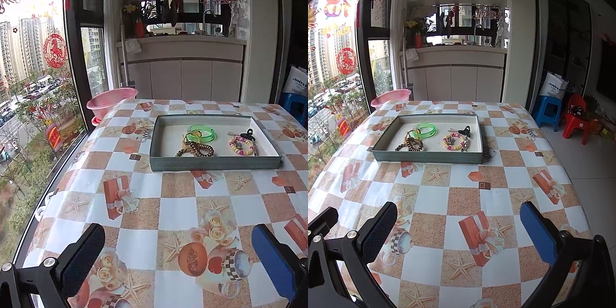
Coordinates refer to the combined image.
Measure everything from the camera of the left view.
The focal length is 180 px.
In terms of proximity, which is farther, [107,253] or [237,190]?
[237,190]

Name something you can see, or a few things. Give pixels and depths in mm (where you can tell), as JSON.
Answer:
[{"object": "grey-green tray", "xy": [213, 163], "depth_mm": 343}, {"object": "green bangle", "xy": [203, 132]}, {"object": "gold chain", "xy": [197, 149]}, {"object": "pink basin", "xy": [112, 100], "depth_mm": 1400}, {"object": "pastel bead bracelet", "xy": [241, 146]}]

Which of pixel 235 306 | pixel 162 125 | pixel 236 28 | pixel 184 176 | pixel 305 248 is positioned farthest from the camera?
pixel 236 28

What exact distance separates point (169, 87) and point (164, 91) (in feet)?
0.233

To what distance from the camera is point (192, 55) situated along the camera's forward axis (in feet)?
4.634

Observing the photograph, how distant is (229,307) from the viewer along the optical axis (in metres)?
0.143

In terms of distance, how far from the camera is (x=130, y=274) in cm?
20.1

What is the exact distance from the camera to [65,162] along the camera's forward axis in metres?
1.129

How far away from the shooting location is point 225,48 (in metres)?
1.301

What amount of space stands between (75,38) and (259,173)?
4.571 feet

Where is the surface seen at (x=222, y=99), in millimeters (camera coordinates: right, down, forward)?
(670, -572, 1632)

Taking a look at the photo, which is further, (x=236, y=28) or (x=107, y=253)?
(x=236, y=28)

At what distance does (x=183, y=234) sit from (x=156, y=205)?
0.247ft

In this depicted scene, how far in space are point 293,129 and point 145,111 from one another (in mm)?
537

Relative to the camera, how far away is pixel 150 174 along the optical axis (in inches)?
14.35

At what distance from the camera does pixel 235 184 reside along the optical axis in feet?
1.025

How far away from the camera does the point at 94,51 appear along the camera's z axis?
1.373 metres

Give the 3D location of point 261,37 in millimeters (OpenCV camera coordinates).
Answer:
(854, -1054, 1059)
